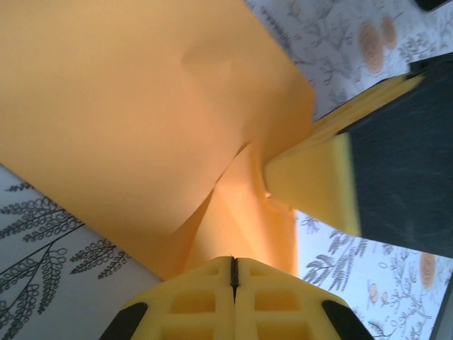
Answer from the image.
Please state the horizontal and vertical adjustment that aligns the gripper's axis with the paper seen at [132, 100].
It's 3.5 centimeters left and 5.2 centimeters up.
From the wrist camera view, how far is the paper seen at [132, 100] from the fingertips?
About 6.7 centimeters straight-line.
